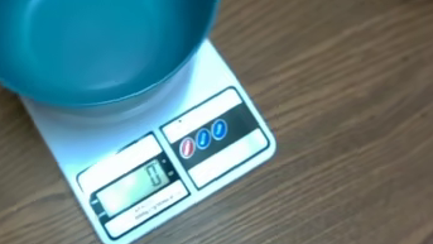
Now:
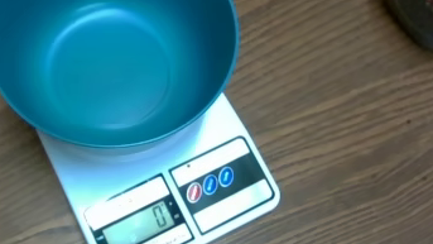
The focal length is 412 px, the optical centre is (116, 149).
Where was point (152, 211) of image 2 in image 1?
[145, 171]
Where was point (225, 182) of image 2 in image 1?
[218, 135]
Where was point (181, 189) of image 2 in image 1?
[173, 145]
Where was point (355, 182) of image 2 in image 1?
[352, 125]
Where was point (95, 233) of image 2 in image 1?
[89, 197]
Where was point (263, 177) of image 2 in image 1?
[257, 127]
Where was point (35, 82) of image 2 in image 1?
[14, 48]
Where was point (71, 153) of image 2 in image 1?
[59, 118]
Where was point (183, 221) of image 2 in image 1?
[178, 178]
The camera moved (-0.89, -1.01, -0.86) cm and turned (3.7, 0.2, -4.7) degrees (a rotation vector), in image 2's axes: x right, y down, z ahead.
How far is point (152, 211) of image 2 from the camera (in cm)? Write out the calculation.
In image 1: (145, 171)
Lens distortion: small
Corrected for the turn = (145, 171) rotated by (-3.7, -0.2, 4.7) degrees = (141, 200)
Shift in x = 141 - 152 = -11 px
Pixels from centre = 141 - 116 = 25 px
Depth = (focal length * move right - pixels from centre * move ahead) / shift = (412 * (-0.89) - 25 * (-0.86)) / (-11) = (-366.68 - (-21.5)) / (-11) = -345.18 / (-11) = 31.4 cm
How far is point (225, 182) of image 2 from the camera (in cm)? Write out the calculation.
In image 1: (218, 135)
Lens distortion: small
Corrected for the turn = (218, 135) rotated by (-3.7, -0.2, 4.7) degrees = (216, 170)
Shift in y = 170 - 182 = -12 px
Pixels from centre = 170 - 149 = 21 px
Depth = (focal length * move down - pixels from centre * move ahead) / shift = (412 * (-1.01) - 21 * (-0.86)) / (-12) = (-416.12 - (-18.06)) / (-12) = -398.06 / (-12) = 33.2 cm
